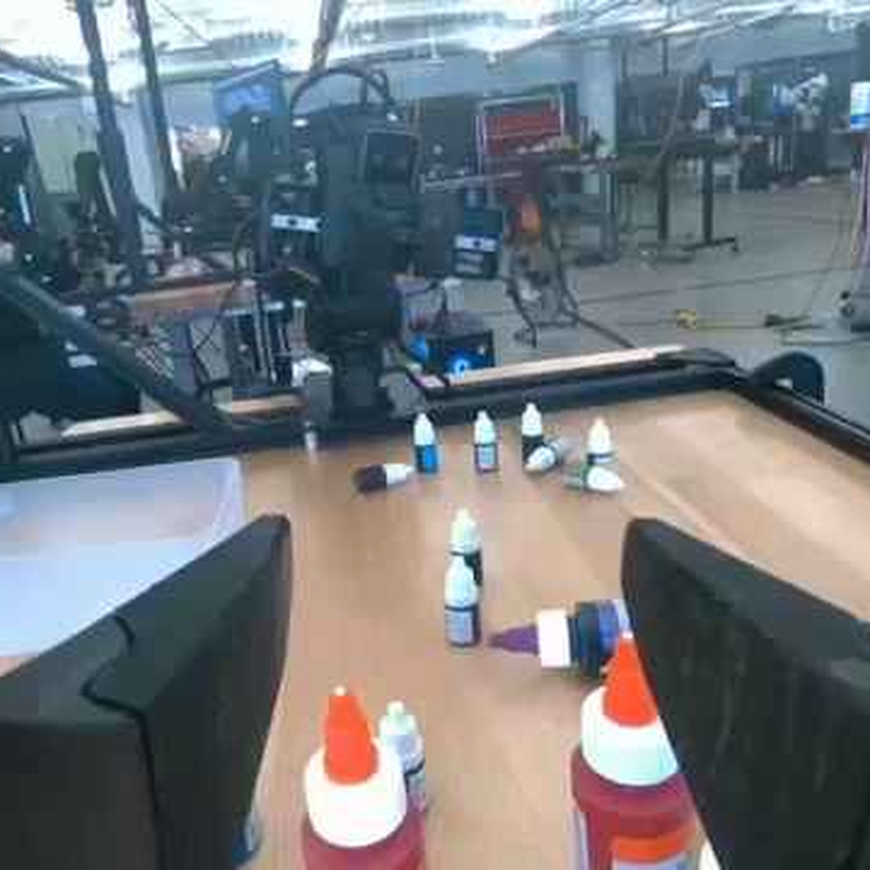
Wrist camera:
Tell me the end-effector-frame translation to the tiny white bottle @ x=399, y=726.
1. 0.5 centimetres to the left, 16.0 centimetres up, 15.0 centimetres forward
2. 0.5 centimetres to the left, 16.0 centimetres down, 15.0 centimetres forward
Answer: 2.
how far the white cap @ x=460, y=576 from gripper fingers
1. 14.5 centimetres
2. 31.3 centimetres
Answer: 2.
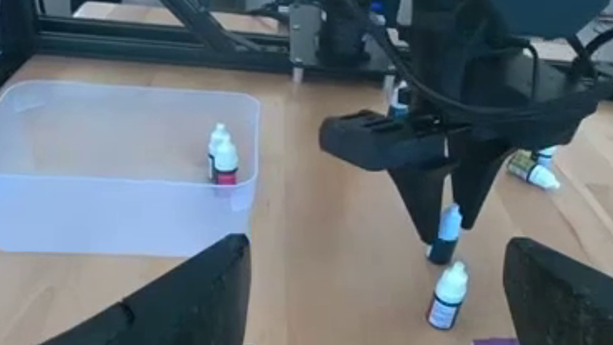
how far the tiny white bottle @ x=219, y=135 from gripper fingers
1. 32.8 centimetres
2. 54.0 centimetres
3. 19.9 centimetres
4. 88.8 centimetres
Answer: 1.
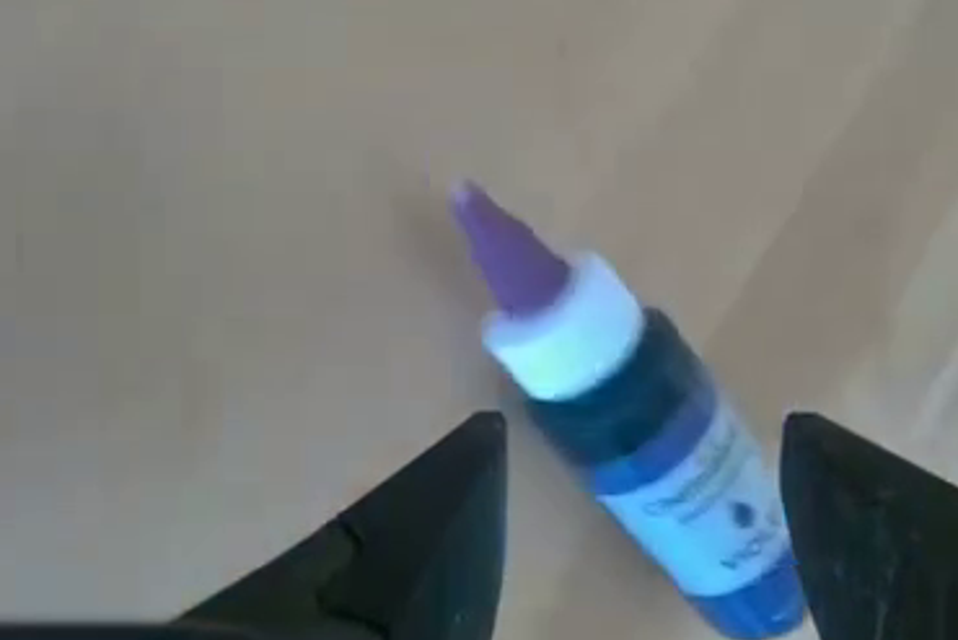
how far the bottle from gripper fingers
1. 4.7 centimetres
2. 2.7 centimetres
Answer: 1.
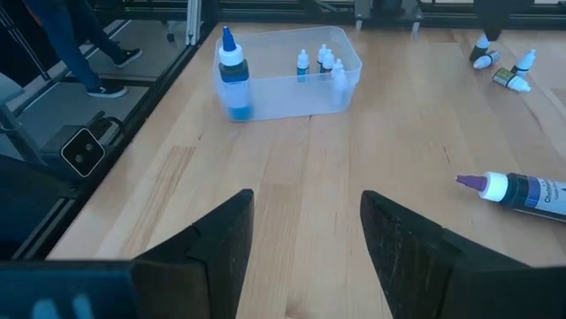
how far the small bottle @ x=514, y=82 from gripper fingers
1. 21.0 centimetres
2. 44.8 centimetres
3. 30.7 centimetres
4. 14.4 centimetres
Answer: 2.
